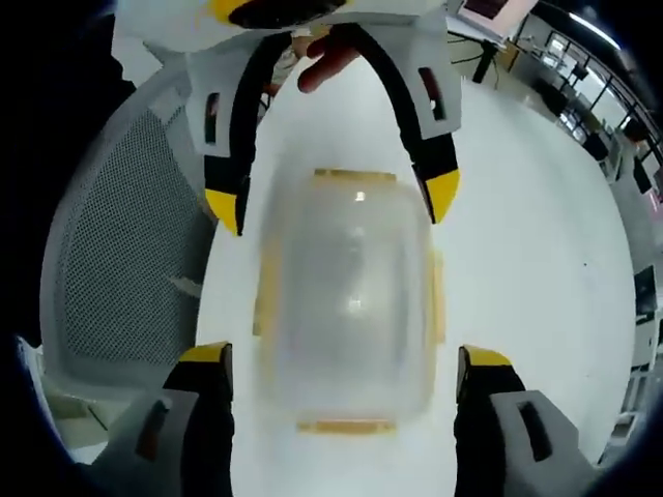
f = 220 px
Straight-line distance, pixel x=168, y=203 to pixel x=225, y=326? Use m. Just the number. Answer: 0.152
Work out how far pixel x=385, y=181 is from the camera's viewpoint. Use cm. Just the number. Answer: 23.8
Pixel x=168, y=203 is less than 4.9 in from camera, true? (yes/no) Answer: No.
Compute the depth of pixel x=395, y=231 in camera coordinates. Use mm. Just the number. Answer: 218
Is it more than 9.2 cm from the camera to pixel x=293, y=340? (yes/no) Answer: Yes.
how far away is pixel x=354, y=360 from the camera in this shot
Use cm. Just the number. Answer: 17.8
